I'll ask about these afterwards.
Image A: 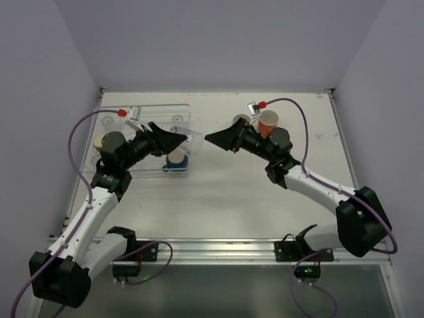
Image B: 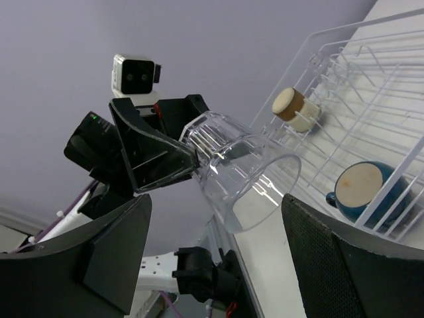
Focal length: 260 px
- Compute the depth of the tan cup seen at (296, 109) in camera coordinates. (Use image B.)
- 55.8 centimeters
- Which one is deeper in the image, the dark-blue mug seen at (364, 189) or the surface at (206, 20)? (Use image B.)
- the surface at (206, 20)
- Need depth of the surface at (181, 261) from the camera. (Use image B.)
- 51.1 centimeters
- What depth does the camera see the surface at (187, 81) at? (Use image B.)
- 66.3 centimeters
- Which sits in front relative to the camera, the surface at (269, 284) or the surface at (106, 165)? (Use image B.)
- the surface at (106, 165)
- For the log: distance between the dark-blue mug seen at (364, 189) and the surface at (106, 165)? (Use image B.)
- 32.5 centimeters
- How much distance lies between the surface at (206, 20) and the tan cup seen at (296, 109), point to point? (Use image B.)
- 30.2 centimeters
